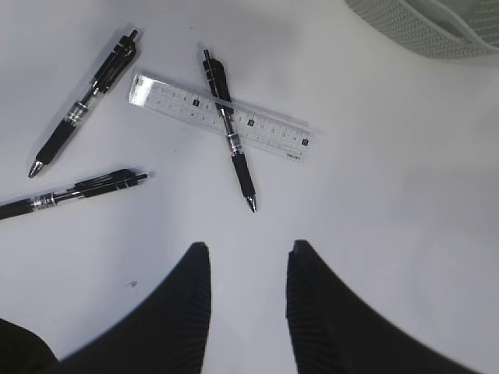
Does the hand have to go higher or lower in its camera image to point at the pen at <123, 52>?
Up

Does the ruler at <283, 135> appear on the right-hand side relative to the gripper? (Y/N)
Y

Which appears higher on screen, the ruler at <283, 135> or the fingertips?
The ruler at <283, 135>

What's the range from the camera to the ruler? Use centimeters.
Around 33.4 cm

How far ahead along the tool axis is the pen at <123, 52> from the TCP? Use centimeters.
Around 22.9 cm

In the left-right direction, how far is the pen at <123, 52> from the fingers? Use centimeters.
Left 9.6 cm

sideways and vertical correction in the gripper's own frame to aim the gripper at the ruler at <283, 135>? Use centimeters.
Right 3.6 cm; down 3.6 cm

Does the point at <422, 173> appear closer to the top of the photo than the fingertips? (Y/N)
Y

